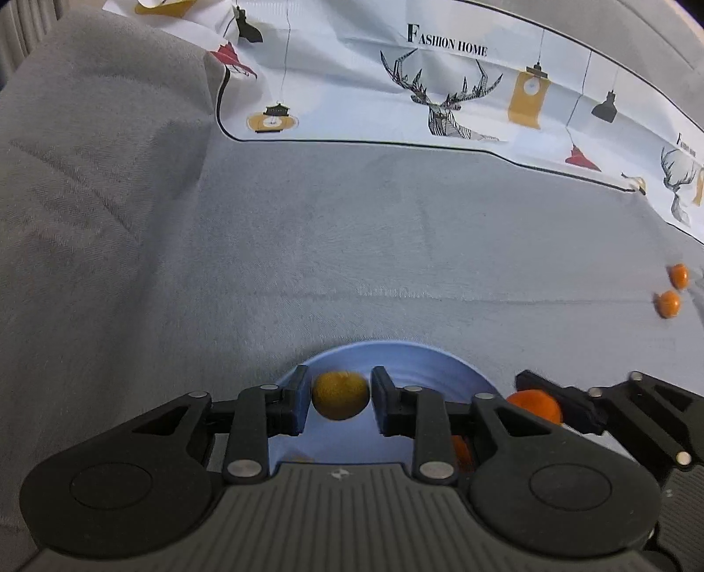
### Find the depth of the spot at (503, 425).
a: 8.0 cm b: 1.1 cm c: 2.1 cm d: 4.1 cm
a

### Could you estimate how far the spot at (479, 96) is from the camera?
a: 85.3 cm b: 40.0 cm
b

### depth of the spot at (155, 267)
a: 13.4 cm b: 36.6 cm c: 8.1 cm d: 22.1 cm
d

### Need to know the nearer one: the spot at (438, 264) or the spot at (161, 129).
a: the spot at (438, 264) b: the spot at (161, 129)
b

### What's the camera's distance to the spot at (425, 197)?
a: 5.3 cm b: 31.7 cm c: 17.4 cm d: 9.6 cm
b

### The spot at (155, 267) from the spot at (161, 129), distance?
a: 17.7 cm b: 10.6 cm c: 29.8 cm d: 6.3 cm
b

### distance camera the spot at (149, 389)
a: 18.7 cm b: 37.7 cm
a

